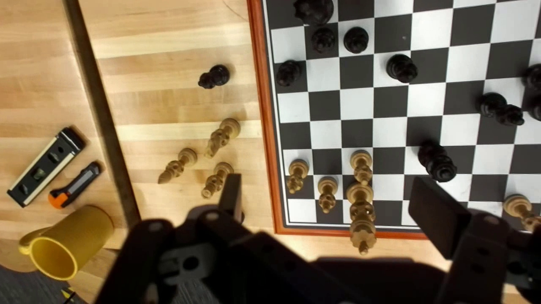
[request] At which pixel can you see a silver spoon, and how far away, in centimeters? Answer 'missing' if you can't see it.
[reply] missing
[request] How far do you reckon point <296, 65> is from point <295, 118>?
[reply] 7.0cm
